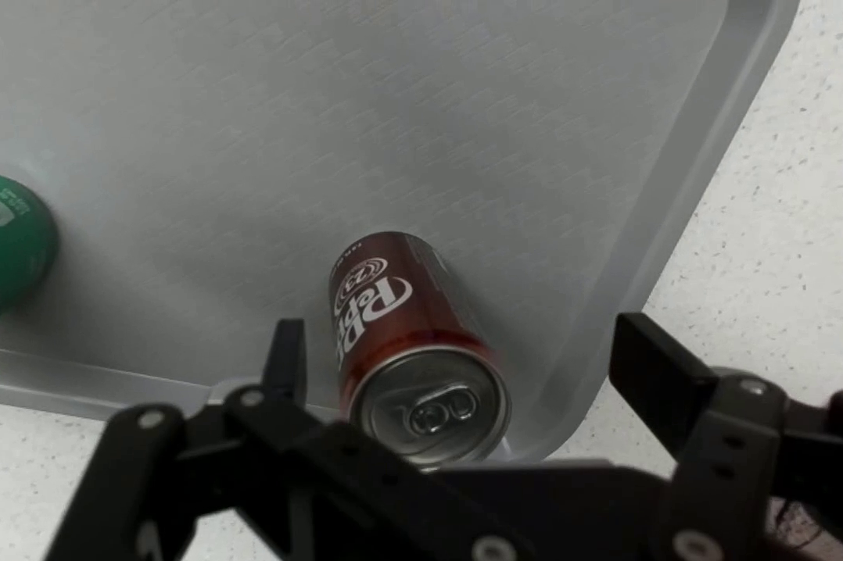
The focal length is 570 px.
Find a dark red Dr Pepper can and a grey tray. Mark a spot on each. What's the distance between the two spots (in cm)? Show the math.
Dark red Dr Pepper can: at (425, 397), depth ≈ 18.5 cm
Grey tray: at (230, 131), depth ≈ 24.6 cm
Gap across the image ≈ 12.7 cm
Depth gap = 24.6 - 18.5 = 6.1 cm
Total distance = √(gap across the image² + depth gap²) = √(12.7² + 6.1²) = 14.1 cm
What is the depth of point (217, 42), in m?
0.232
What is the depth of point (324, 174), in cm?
25.7
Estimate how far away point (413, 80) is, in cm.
24.4
